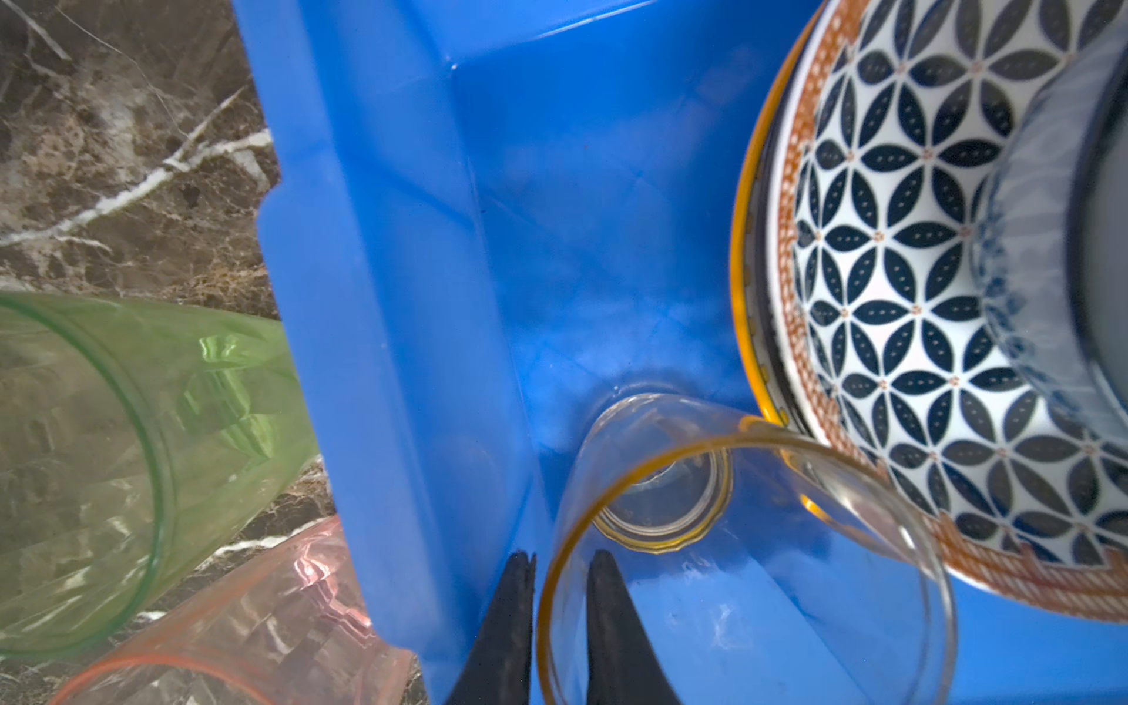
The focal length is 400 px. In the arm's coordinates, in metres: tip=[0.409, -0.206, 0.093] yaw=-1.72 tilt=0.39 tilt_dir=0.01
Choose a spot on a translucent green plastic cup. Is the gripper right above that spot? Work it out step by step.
Translucent green plastic cup: pixel (158, 434)
Where the gripper would land: (566, 465)
Gap right in the picture ≈ -0.089 m
Gap up in the picture ≈ 0.034 m
Picture right, in the arm's axes = (cos(yaw), sin(yaw)) = (cos(-1.72), sin(-1.72)) = (-0.149, -0.989)
Picture up, in the arm's axes = (-sin(yaw), cos(yaw)) = (0.989, -0.149)
Move = gap right * picture right + gap up * picture up = -0.089 * (-0.149, -0.989) + 0.034 * (0.989, -0.149) = (0.047, 0.083) m
New position = tip + move = (0.409, -0.206) + (0.047, 0.083) = (0.456, -0.123) m
Length of the move = sqrt(0.047^2 + 0.083^2) = 0.095 m
Lined up (within 0.02 m)? 0.095 >= 0.02, so no
